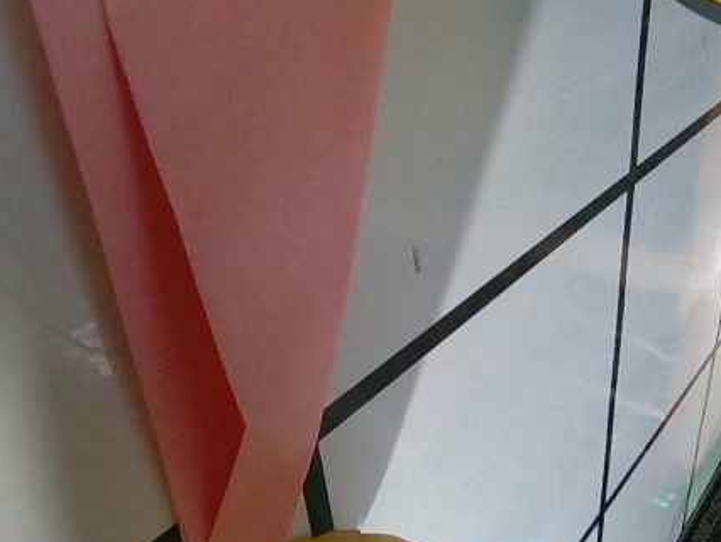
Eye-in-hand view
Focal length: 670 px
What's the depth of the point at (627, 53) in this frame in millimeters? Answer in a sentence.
The point at (627, 53) is at a depth of 130 mm.
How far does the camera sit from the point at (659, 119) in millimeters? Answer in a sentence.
From where the picture was taken, the point at (659, 119) is about 150 mm away.
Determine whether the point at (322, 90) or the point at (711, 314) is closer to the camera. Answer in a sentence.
The nearer to the camera, of the point at (322, 90) and the point at (711, 314), is the point at (322, 90).
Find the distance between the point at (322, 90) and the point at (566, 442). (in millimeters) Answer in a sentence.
The segment joining the point at (322, 90) and the point at (566, 442) has a length of 115 mm.
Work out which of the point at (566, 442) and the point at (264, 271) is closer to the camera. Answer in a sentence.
Between the point at (566, 442) and the point at (264, 271), the lens is nearest to the point at (264, 271).
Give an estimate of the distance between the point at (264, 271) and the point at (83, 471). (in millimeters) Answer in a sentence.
The estimated distance from the point at (83, 471) to the point at (264, 271) is 26 mm.
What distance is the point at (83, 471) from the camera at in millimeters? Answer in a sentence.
Seen from the camera, the point at (83, 471) lies at a depth of 59 mm.
